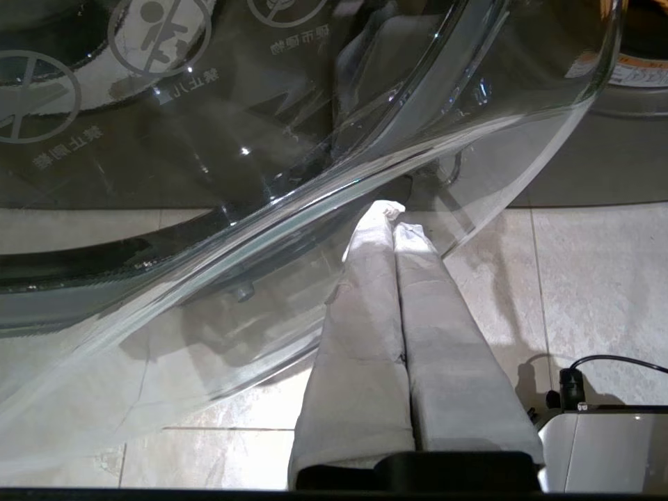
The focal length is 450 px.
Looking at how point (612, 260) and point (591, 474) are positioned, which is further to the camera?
point (612, 260)

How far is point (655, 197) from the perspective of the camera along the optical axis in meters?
0.798

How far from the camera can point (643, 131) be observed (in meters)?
0.592

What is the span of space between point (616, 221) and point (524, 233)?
0.180m

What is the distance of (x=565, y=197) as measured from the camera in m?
0.779

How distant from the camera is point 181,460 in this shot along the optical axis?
0.690 m

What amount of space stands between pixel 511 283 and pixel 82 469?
75.2 cm

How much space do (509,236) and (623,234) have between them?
0.214m

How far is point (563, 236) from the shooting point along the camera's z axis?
0.809m

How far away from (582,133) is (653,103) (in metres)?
0.084

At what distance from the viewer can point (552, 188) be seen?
741 mm

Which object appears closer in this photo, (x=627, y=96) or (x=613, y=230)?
(x=627, y=96)

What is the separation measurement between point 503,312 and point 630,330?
220mm

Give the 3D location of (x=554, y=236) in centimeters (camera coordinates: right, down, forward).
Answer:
(40.2, -2.5, 80.9)

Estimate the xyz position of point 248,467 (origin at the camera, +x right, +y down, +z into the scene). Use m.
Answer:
(-0.130, 0.330, 0.684)

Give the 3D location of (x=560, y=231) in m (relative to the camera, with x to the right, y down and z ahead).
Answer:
(0.416, -0.035, 0.812)

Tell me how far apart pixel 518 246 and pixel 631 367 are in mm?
271

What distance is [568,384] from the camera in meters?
0.517

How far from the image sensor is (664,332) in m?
0.748

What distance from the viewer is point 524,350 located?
0.740 metres
